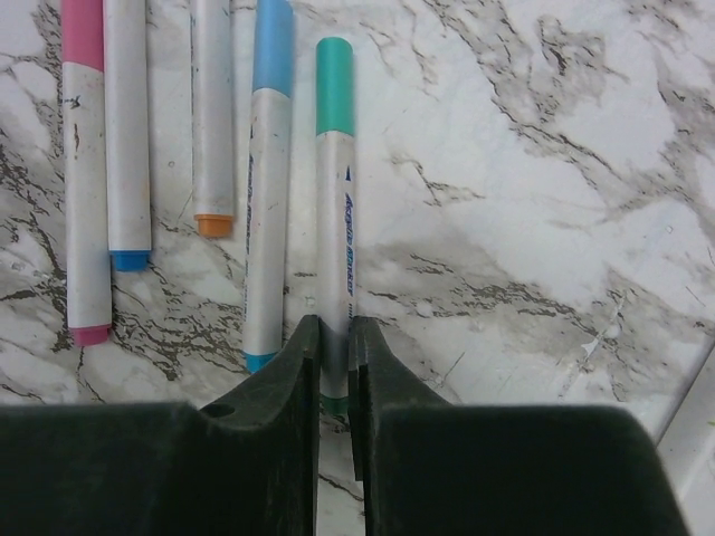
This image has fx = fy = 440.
The range from the camera to the pink pen at (84, 168) is 0.143m.
A string stretched from the pink pen at (84, 168) to the marble tabletop at (537, 168) would measure 0.152m.
The estimated depth of pixel (588, 207) from the camera is 0.151m.
Along the camera's viewing axis, the teal-capped pen at (334, 212) is 0.141m out.
Measured point to point, pixel (656, 420) and the teal-capped pen at (334, 212) are 0.135m apart.
